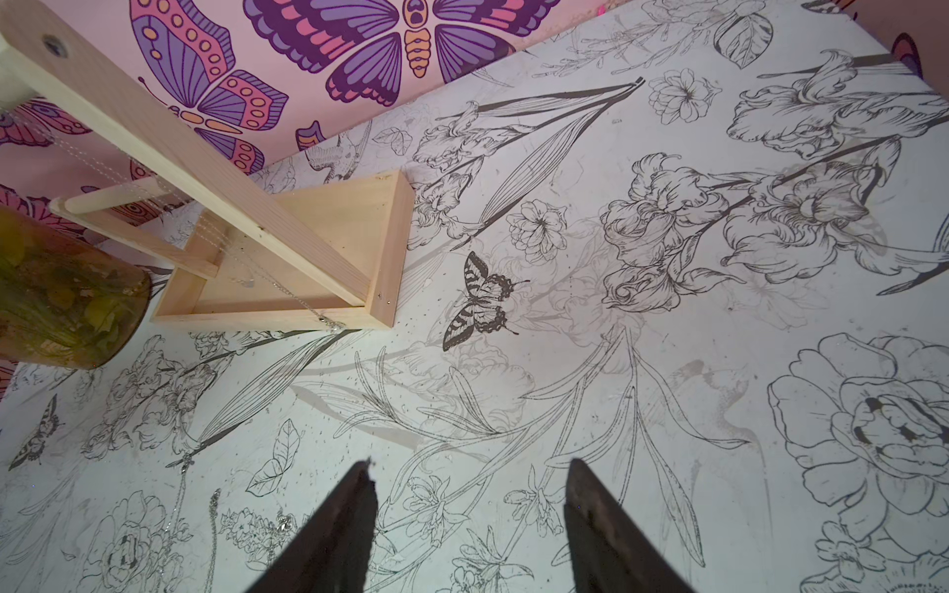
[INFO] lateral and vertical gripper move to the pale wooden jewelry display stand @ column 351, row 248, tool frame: 0.131 m to the left; 0.039 m down
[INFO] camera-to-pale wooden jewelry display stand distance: 0.373 m
